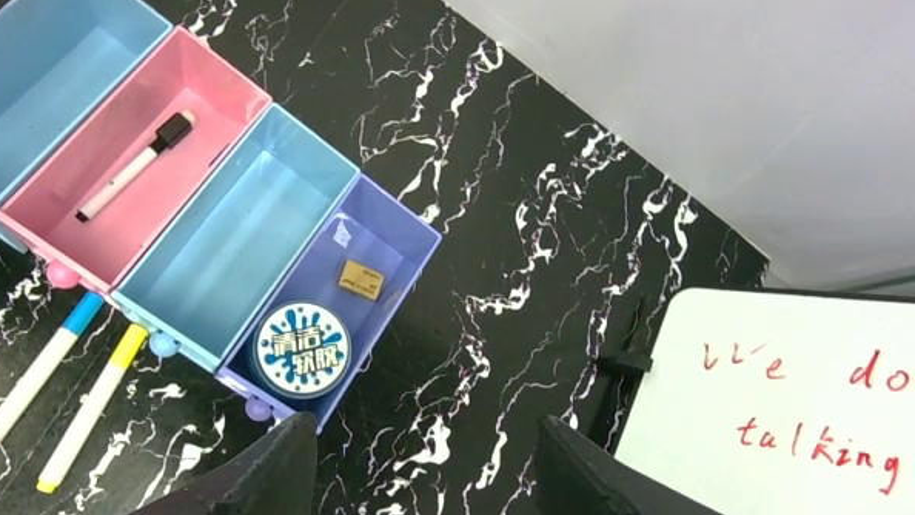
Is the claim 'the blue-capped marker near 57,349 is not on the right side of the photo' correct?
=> yes
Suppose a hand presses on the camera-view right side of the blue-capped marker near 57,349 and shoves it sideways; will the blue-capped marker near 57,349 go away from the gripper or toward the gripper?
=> away from the gripper
